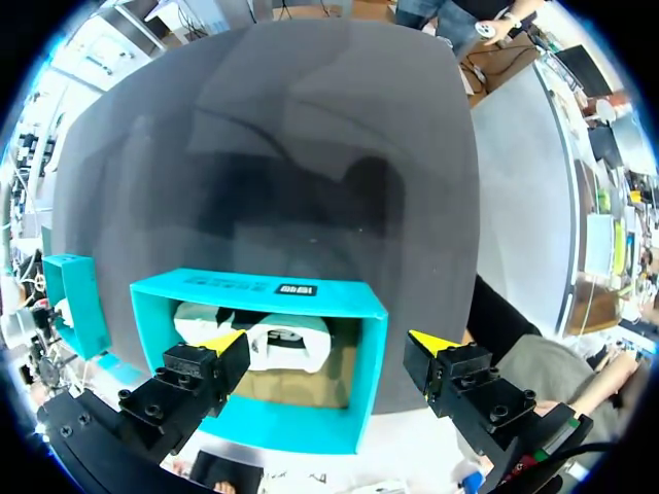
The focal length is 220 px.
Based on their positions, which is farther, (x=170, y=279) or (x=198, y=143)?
(x=198, y=143)

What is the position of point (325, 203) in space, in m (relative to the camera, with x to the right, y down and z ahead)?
(-0.004, -0.080, 0.355)

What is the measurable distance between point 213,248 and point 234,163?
0.527ft

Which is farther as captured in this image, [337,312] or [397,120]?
[397,120]

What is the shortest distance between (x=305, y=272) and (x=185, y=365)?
1.005ft

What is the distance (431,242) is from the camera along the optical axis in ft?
1.188

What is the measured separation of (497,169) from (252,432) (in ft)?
4.190

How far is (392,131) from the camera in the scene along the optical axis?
1.118ft

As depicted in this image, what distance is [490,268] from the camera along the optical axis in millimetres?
833

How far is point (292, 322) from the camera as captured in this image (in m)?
0.286

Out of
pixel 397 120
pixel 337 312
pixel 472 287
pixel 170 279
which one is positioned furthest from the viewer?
pixel 472 287

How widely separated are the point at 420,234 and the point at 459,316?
19.9 centimetres

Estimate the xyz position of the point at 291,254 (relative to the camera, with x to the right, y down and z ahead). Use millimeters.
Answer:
(-61, 5, 364)

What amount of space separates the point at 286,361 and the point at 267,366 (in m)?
0.031

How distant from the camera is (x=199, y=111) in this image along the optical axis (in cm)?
33.2

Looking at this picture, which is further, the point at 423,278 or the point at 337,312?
the point at 423,278

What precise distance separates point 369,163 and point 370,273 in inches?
7.47

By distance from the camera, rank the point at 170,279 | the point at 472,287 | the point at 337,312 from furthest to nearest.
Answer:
1. the point at 472,287
2. the point at 170,279
3. the point at 337,312

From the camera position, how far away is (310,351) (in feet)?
0.923

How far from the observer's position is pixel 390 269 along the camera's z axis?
36.7 cm

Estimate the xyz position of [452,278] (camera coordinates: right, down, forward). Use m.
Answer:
(0.240, 0.051, 0.370)

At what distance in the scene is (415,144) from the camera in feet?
1.126

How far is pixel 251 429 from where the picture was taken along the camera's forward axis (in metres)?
0.299
